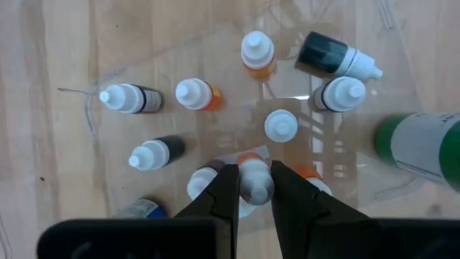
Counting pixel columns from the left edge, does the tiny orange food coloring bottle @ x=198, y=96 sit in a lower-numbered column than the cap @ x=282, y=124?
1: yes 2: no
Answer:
1
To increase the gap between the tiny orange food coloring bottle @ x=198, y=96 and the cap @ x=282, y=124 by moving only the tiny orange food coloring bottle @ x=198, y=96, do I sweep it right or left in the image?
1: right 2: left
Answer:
2
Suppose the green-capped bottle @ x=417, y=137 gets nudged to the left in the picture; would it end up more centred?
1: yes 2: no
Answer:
1
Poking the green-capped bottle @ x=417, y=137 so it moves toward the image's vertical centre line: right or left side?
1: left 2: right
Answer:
2
